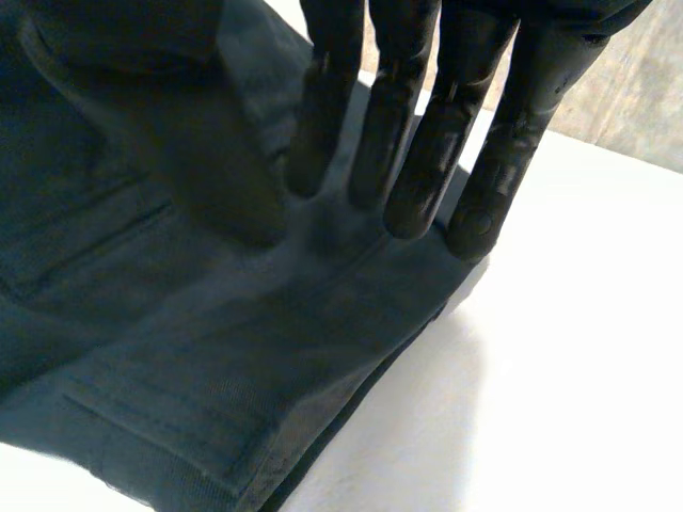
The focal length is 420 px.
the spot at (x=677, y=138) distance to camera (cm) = 54
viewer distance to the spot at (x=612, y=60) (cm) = 57
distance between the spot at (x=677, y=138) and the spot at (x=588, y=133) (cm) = 10
